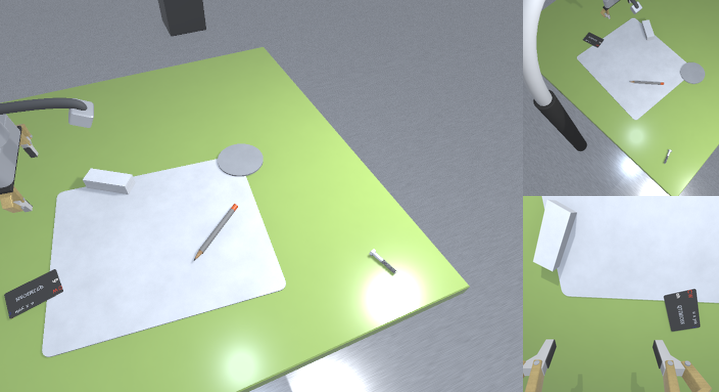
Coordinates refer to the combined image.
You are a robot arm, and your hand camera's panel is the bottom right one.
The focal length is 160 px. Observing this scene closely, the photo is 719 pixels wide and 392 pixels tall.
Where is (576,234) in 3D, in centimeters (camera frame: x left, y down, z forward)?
(7.1, -9.6, 25.0)

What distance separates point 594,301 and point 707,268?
205 mm

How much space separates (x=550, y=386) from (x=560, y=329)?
0.259 meters

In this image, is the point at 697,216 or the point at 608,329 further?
the point at 608,329

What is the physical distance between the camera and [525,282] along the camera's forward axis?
11.91 inches

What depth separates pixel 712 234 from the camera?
0.236 m

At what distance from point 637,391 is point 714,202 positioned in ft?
1.501

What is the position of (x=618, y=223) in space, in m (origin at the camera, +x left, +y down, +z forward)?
(0.004, -0.106, 0.237)

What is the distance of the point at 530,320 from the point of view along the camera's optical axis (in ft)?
1.146

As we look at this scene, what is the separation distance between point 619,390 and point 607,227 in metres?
0.432

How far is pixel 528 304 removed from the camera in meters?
0.328

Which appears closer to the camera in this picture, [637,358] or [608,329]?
[608,329]

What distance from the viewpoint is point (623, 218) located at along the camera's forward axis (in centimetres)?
23.4

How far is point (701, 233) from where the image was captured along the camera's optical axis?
236mm

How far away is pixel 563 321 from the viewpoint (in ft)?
1.119

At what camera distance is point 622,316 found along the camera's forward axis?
0.320 m

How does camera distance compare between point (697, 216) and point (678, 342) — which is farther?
point (678, 342)

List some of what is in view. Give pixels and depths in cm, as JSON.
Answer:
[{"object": "block", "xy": [553, 234], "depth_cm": 22.7}, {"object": "card", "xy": [683, 310], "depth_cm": 29.7}]
